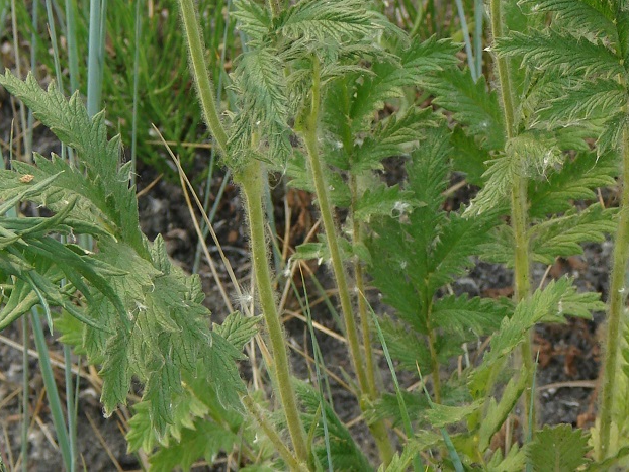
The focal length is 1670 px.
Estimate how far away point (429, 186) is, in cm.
61.7
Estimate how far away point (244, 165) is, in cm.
54.1
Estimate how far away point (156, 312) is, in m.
0.529
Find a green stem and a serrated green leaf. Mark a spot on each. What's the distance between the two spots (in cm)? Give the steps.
Green stem: at (246, 176), depth ≈ 54.8 cm
Serrated green leaf: at (86, 149), depth ≈ 54.7 cm
Gap in the image plane ≈ 5.3 cm
Depth gap = 54.8 - 54.7 = 0.1 cm
Distance = sqrt(gap in the image plane^2 + depth gap^2) = sqrt(5.3^2 + 0.1^2) = 5.3 cm
